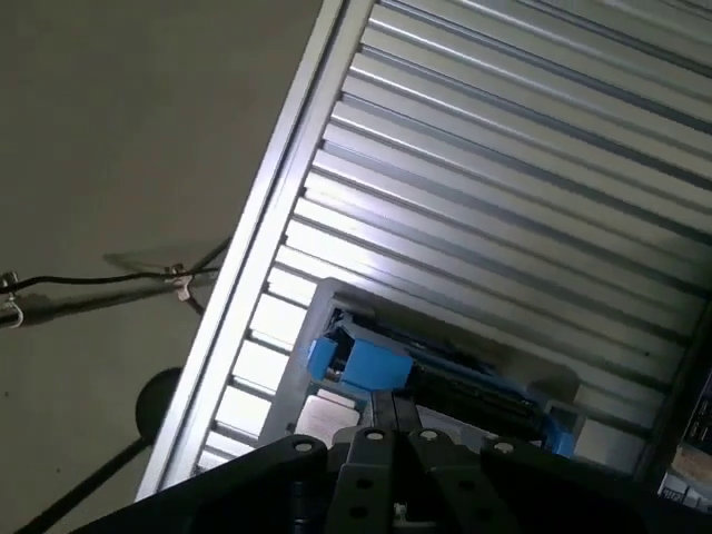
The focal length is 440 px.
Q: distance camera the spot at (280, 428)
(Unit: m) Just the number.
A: 0.332
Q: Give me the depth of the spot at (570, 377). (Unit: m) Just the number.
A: 0.339
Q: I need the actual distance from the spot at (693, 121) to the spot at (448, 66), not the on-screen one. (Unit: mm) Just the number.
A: 193
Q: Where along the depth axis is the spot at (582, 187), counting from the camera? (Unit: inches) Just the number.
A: 13.3
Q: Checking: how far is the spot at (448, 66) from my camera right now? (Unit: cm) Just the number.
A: 33.9
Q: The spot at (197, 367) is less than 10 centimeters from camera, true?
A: Nope
